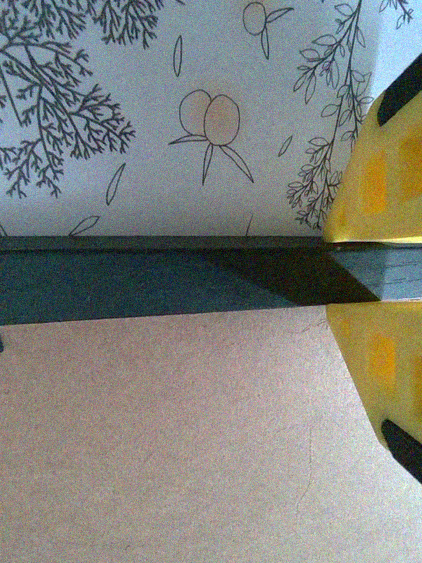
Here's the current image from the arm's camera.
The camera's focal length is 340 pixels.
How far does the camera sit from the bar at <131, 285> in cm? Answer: The bar at <131, 285> sits about 8.0 centimeters away.
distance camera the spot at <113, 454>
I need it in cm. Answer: Maybe 10.1 centimeters.
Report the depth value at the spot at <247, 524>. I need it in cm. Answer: Looks like 12.7 centimeters.
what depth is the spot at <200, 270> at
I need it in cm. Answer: 8.3 centimeters from the camera.
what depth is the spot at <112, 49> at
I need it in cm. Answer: 7.0 centimeters.
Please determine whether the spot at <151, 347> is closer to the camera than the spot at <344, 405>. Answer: yes
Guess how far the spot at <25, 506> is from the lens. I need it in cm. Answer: I'd estimate 9.8 centimeters.
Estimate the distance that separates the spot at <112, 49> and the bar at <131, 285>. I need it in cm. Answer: 5.0 centimeters or so.
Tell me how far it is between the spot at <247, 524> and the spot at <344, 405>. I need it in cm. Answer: Estimated: 5.8 centimeters.
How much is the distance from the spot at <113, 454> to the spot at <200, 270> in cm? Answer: Around 6.2 centimeters.
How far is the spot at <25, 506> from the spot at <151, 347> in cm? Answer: 6.0 centimeters or so.
